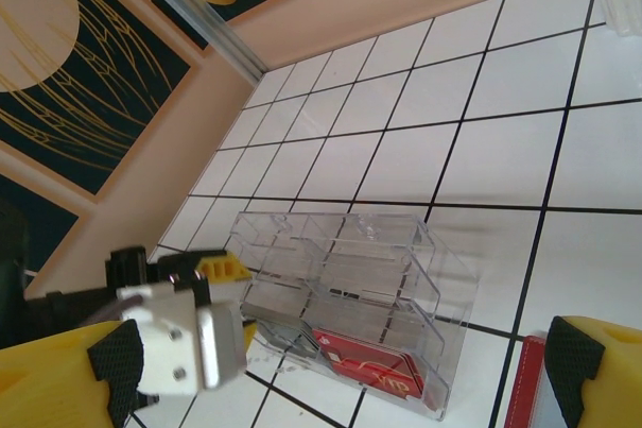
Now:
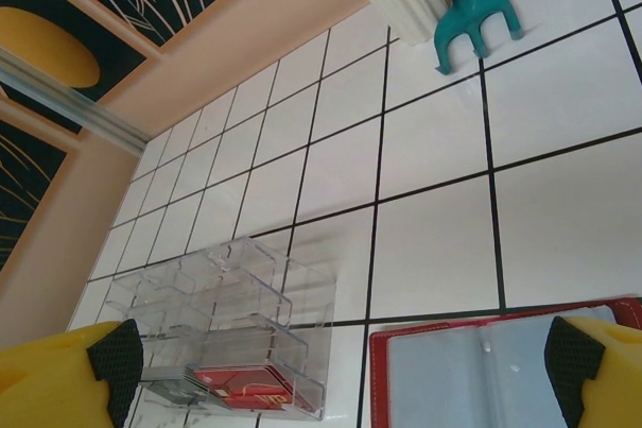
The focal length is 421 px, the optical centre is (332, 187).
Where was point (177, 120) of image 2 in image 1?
[302, 57]
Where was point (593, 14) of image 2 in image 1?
out of view
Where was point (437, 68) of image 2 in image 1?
out of view
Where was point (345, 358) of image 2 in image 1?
[479, 366]
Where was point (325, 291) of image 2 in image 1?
[464, 287]
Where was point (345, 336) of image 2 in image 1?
[483, 343]
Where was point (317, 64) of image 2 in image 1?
[484, 32]
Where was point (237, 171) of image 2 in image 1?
[367, 128]
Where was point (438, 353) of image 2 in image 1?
hidden
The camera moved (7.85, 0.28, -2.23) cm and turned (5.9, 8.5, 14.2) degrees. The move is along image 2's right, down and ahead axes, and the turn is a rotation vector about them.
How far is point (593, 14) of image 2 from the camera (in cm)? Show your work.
Same point in image 1: out of view, so can't triangulate
Estimated depth ≈ 30.4 cm
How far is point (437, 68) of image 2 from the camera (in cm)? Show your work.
Same point in image 1: out of view, so can't triangulate
Estimated depth ≈ 37.4 cm
